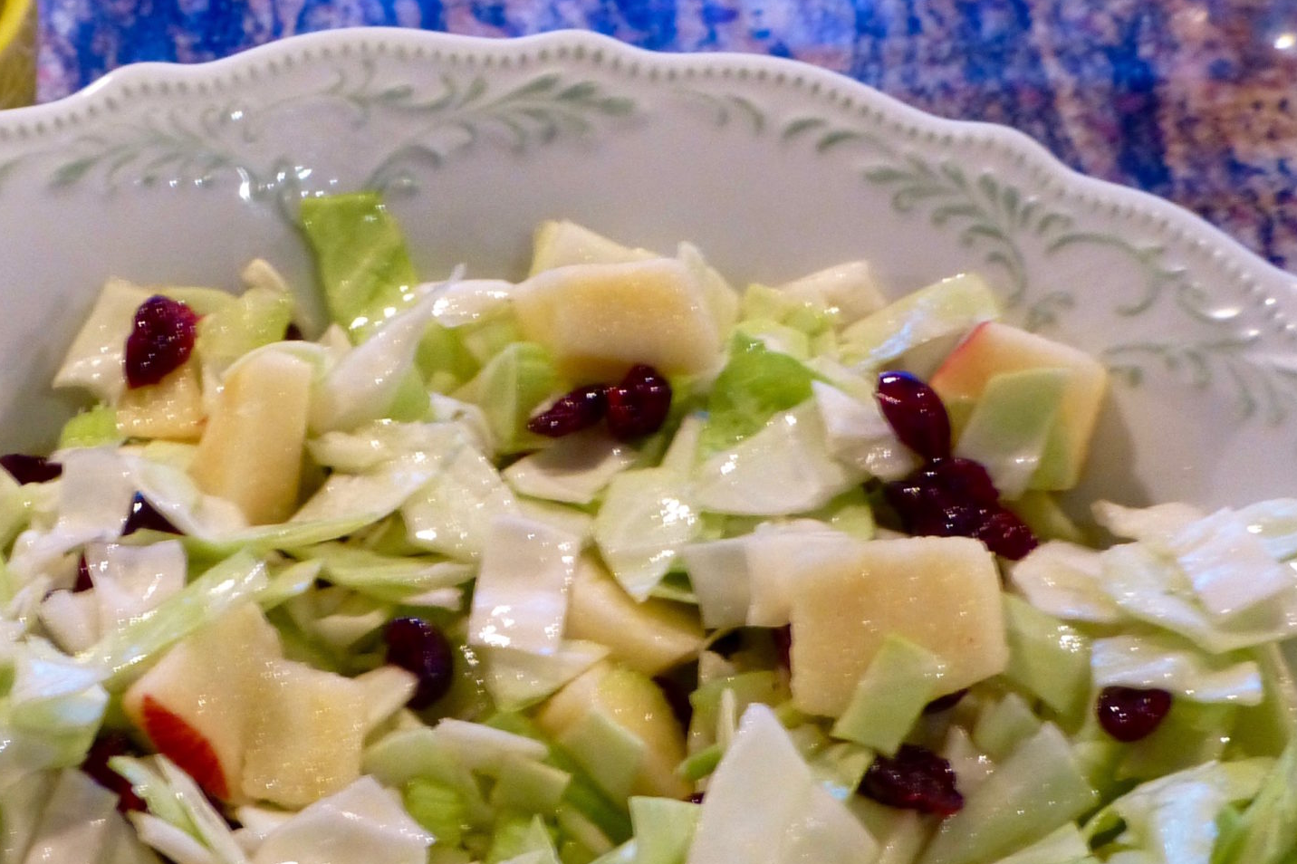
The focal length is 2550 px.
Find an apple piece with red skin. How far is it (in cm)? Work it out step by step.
Position in the image: (206, 697)
Edge pixels: (184, 769), (246, 602)
Size in pixels = sqrt((246 - 184)^2 + (769 - 602)^2) = 178 px
True size: about 2.3 cm
Depth = focal length * true size / size in pixels = 2550 * 2.3 / 178 = 32.9 cm
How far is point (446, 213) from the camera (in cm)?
40.4
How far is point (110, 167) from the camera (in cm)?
38.9
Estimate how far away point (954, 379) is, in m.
0.377
